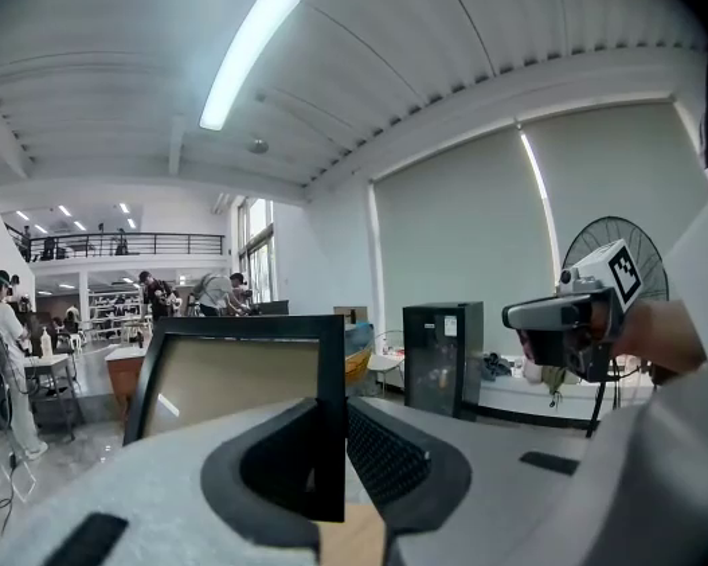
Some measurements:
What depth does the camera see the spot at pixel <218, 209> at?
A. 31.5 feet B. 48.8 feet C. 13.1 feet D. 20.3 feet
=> D. 20.3 feet
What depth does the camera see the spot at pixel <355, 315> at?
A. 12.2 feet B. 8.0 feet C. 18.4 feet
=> B. 8.0 feet
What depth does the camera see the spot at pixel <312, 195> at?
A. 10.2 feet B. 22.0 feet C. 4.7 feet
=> A. 10.2 feet
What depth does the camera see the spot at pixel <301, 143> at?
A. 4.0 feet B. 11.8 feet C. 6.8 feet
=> C. 6.8 feet
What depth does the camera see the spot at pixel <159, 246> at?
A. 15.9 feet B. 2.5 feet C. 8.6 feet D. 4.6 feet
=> A. 15.9 feet
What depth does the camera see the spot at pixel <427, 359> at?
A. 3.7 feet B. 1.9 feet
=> A. 3.7 feet
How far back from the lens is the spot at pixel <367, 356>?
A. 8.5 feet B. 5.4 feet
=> B. 5.4 feet
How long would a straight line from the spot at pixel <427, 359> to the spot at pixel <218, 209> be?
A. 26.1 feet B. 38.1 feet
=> A. 26.1 feet
